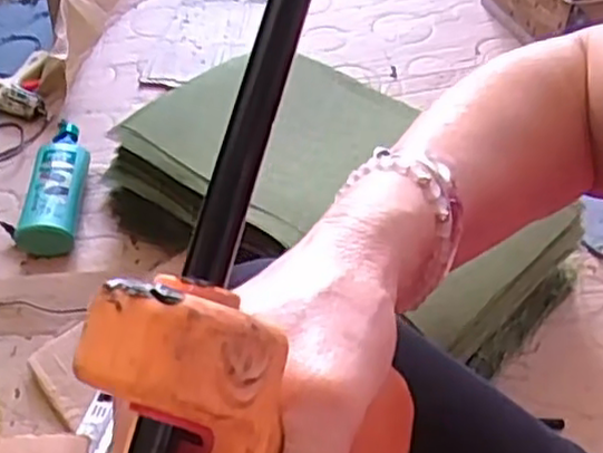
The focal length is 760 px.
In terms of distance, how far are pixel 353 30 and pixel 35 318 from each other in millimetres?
862

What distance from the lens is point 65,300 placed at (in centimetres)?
102.6

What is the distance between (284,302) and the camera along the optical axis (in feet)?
0.727

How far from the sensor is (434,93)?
1381mm

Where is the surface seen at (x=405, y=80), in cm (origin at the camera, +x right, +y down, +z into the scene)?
(18.9, -26.7, 140.1)

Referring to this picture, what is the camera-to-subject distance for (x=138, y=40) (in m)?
1.497

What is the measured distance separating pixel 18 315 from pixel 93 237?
6.96 inches

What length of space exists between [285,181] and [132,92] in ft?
1.770

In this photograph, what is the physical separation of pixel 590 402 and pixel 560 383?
39 mm

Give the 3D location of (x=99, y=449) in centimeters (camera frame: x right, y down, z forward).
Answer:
(-22.9, 25.2, 86.4)

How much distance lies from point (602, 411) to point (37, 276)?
748mm

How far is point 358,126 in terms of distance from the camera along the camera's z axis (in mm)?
1088

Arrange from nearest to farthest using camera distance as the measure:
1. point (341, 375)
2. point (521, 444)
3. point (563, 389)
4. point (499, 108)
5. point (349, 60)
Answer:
point (341, 375)
point (499, 108)
point (521, 444)
point (563, 389)
point (349, 60)

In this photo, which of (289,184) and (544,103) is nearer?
(544,103)

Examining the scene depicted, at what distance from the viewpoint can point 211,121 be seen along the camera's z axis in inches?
43.19

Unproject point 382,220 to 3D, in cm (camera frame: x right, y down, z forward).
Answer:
(2.6, -0.2, 25.2)

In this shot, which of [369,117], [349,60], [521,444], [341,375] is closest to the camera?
[341,375]

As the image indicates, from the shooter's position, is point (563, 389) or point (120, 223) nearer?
point (563, 389)

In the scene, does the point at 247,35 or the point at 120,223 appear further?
the point at 247,35

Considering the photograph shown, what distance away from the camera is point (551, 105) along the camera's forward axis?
34.8cm

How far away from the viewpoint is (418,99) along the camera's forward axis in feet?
4.388

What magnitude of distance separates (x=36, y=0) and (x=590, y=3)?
112.8cm

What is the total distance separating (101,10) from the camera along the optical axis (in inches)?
60.74
